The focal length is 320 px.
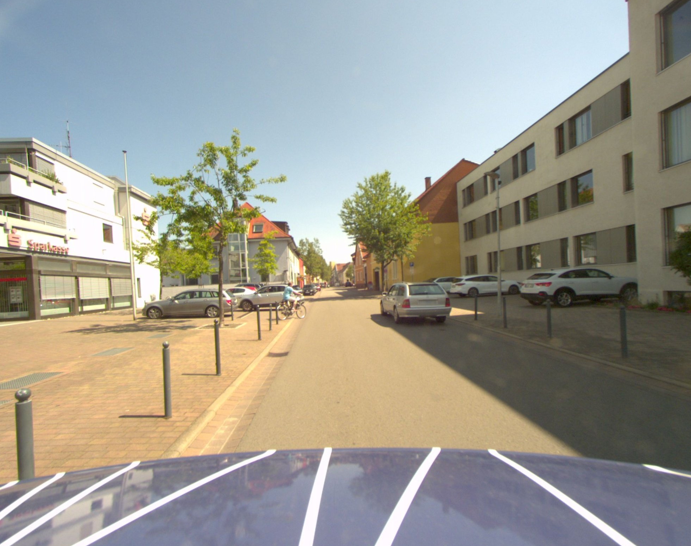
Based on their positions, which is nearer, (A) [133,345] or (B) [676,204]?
(A) [133,345]

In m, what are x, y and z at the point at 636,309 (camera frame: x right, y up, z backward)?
(9.69, -1.27, -11.24)

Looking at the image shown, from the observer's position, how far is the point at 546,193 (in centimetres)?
2091

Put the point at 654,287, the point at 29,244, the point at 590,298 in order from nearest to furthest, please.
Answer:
the point at 654,287 → the point at 590,298 → the point at 29,244

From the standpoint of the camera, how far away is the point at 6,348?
29.1ft

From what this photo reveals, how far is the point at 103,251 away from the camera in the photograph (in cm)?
2052

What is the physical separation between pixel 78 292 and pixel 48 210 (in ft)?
15.6

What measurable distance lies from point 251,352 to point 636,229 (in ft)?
46.5

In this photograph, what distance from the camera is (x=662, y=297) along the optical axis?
38.0 ft

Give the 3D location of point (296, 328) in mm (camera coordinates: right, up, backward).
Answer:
(-1981, -2196, -12445)

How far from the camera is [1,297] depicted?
58.9 ft

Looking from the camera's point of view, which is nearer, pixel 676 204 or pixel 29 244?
pixel 676 204

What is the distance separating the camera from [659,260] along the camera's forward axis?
11697mm

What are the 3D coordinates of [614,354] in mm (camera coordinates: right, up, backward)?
(5130, -1579, -6395)

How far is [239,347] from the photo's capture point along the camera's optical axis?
28.6ft

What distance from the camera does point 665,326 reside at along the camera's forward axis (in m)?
8.73

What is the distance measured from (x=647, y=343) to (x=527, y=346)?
231 centimetres

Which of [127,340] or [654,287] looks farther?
[654,287]

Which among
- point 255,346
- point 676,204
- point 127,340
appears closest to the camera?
point 255,346

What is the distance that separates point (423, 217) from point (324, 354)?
21.9 metres

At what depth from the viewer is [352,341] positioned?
8851mm

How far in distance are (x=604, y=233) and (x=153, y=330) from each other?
21.5 metres

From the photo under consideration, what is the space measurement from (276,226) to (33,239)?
2630cm
